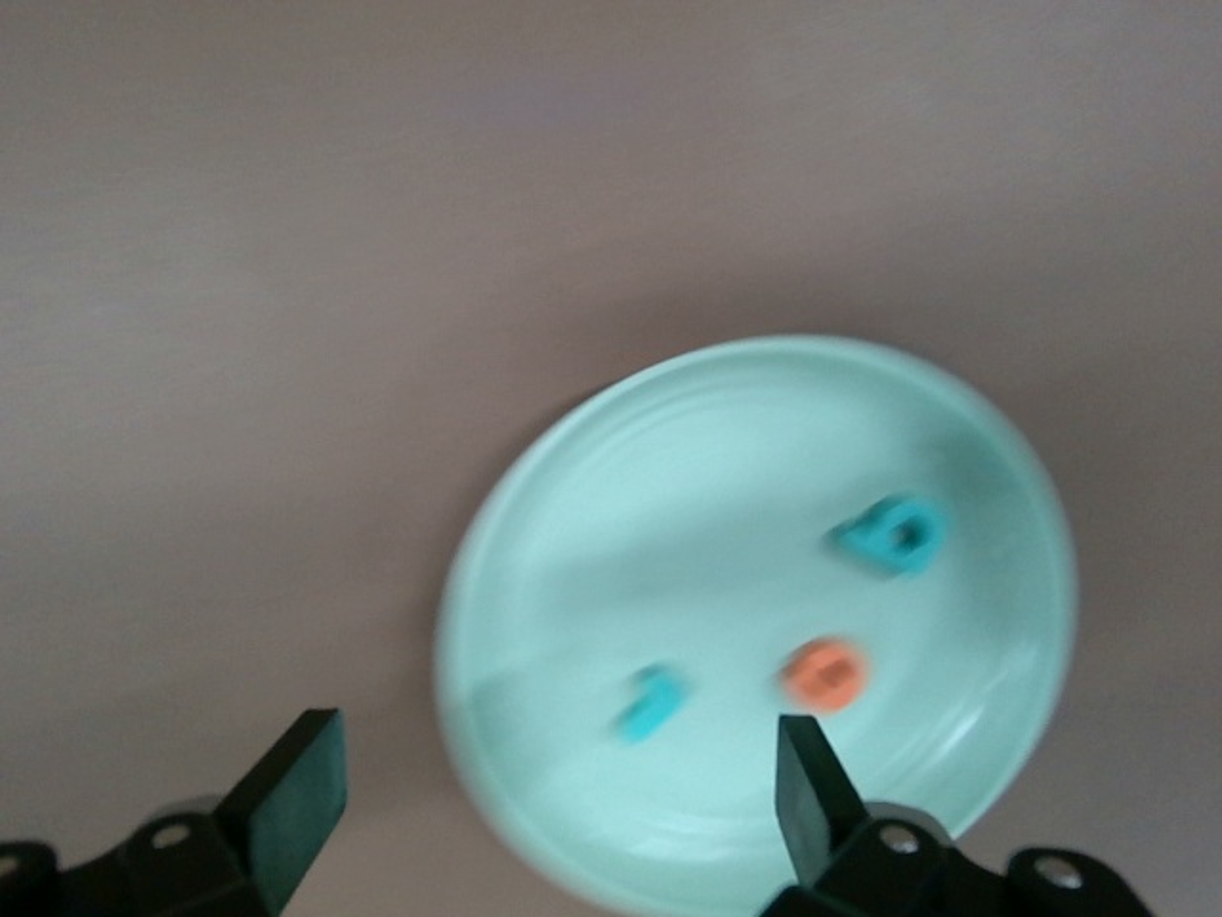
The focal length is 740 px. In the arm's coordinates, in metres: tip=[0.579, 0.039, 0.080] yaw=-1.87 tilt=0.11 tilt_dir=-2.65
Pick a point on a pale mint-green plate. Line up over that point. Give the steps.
Pale mint-green plate: pixel (655, 533)
Spot straight below the gripper: (561, 599)
Error right in the picture ≈ 0.031 m
Error up in the picture ≈ 0.020 m
Picture right, in the arm's axes = (cos(yaw), sin(yaw)) = (cos(-1.87), sin(-1.87)) = (-0.295, -0.956)
Picture up, in the arm's axes = (-sin(yaw), cos(yaw)) = (0.956, -0.295)
Move = error right × picture right + error up × picture up = 0.031 × (-0.295, -0.956) + 0.020 × (0.956, -0.295) = (0.010, -0.036) m
Target = tip + move = (0.579, 0.039) + (0.010, -0.036) = (0.589, 0.003) m
Distance to move = √(0.010² + (-0.036)²) = 0.037 m
Lined up to begin with (within 0.02 m)? 0.037 ≥ 0.02, so no
